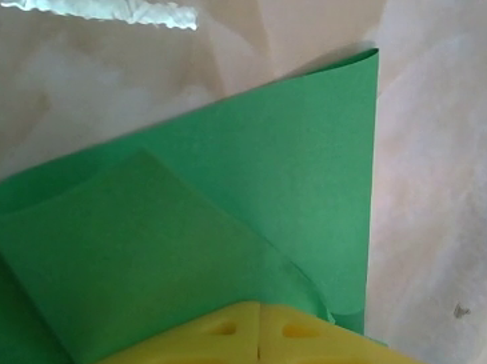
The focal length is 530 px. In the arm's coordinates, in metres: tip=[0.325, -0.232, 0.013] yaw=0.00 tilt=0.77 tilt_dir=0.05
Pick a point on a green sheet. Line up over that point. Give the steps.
Green sheet: pixel (236, 202)
Going straight down, the gripper lands at: (254, 326)
Error right in the image ≈ -0.005 m
Error up in the image ≈ 0.028 m
Image right, in the arm's axes = (cos(yaw), sin(yaw)) = (cos(0.00), sin(0.00)) = (1.000, 0.000)
Image up, in the arm's axes = (-sin(yaw), cos(yaw)) = (0.000, 1.000)
Move = error right × image right + error up × image up = -0.005 × (1.000, 0.000) + 0.028 × (0.000, 1.000) = (-0.005, 0.028) m
New position = tip + move = (0.325, -0.232) + (-0.005, 0.028) = (0.320, -0.204) m
Length of the move = √((-0.005)² + 0.028²) = 0.028 m
Lined up already (within 0.02 m)? 0.028 ≥ 0.02, so no
